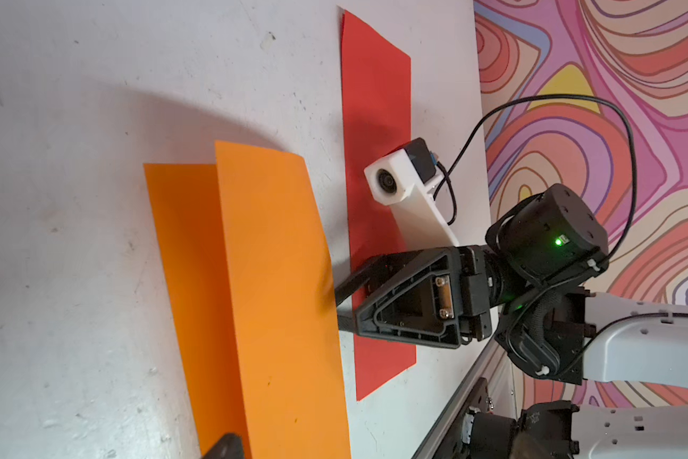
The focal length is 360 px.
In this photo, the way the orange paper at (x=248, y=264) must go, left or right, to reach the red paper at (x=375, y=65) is right.
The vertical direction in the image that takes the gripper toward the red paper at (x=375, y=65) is up.
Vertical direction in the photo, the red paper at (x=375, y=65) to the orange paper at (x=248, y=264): down.
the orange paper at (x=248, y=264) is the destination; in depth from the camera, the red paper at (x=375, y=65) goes closer
